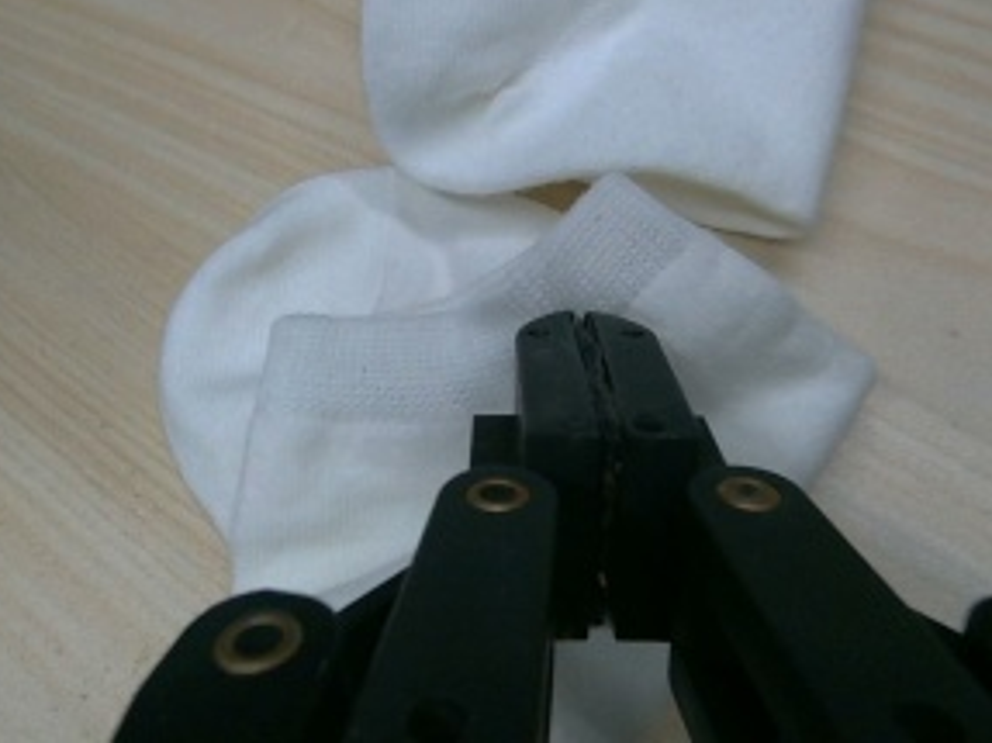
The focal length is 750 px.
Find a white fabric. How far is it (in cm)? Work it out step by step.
Position in the image: (592, 43)
Edges: (364, 74), (848, 74)
Size in the image = 848 - 364 = 484 px
Physical size ≈ 8.1 cm
Distance from the camera = focal length * physical size / size in the image = 750 * 8.1 / 484 = 12.6 cm
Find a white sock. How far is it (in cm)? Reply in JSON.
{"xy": [364, 243], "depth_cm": 13.5}
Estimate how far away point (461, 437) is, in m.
0.093
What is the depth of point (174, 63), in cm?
16.7
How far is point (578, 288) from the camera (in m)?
0.096
